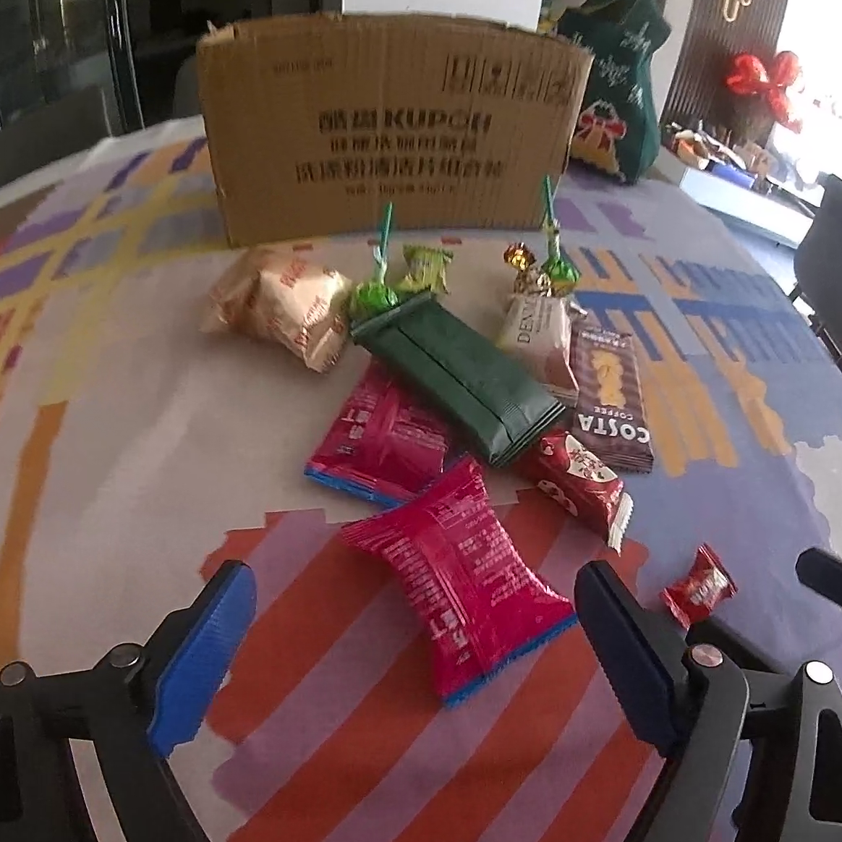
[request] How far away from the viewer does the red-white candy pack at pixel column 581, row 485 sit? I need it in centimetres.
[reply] 16cm.
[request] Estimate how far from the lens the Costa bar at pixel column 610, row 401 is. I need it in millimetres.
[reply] 198mm.
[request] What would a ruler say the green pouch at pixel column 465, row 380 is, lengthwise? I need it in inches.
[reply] 3in.
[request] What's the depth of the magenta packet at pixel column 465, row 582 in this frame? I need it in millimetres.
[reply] 133mm.
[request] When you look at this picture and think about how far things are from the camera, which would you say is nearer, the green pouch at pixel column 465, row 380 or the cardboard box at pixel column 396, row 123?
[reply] The green pouch.
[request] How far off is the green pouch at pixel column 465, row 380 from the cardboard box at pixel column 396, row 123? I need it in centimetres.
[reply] 16cm.
